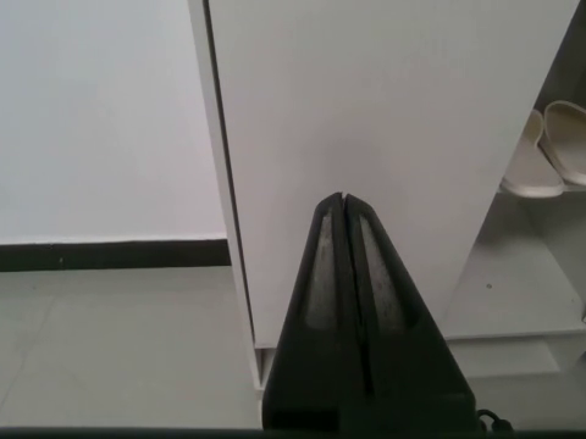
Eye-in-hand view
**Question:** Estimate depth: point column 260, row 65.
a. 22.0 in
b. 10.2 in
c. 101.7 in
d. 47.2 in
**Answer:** b.

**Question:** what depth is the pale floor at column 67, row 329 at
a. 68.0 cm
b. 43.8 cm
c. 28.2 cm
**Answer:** a.

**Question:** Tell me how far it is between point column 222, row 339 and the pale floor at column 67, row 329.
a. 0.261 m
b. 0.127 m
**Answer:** a.

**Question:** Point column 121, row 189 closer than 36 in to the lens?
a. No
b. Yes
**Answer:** b.

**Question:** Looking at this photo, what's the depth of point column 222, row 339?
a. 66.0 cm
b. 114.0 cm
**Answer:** a.

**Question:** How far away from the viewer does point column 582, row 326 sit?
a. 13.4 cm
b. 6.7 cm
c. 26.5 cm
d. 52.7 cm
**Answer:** d.

